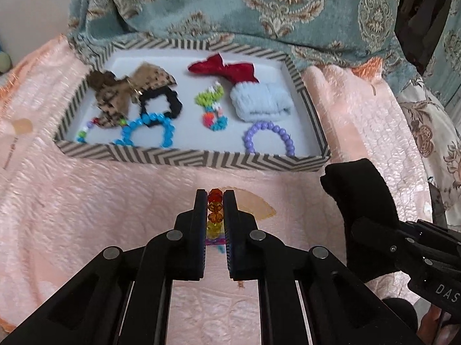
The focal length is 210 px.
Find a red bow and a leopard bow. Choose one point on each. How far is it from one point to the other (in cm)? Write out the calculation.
Red bow: pixel (226, 71), depth ≈ 29.5 cm
Leopard bow: pixel (127, 91), depth ≈ 25.2 cm
Difference in the image plane ≈ 14.2 cm
Depth difference = 29.5 - 25.2 = 4.3 cm
Total distance = √(difference in the image plane² + depth difference²) = √(14.2² + 4.3²) = 14.8 cm
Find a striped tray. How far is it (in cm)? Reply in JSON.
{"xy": [190, 160], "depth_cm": 21.2}
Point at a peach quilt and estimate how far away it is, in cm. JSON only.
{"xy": [50, 213], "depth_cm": 16.6}
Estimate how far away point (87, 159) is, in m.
0.215
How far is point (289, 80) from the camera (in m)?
0.324
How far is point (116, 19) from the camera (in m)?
0.337
